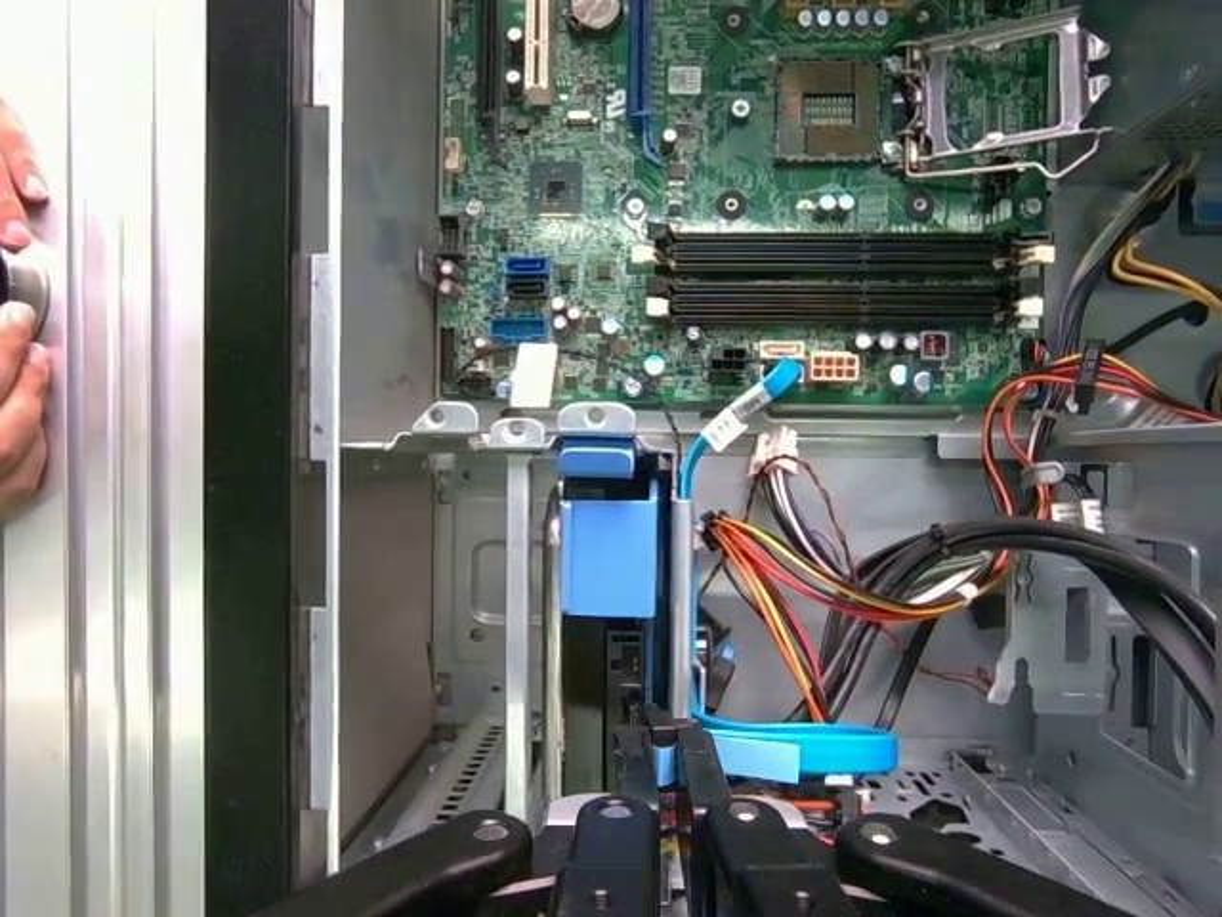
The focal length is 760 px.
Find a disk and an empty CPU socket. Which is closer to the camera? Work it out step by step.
Disk: pixel (611, 543), depth ≈ 17.1 cm
Empty CPU socket: pixel (841, 85), depth ≈ 30.4 cm
Comparison: 17.1 < 30.4
Answer: disk
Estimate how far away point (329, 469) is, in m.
0.165
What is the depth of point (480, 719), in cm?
32.2
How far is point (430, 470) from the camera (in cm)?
32.3
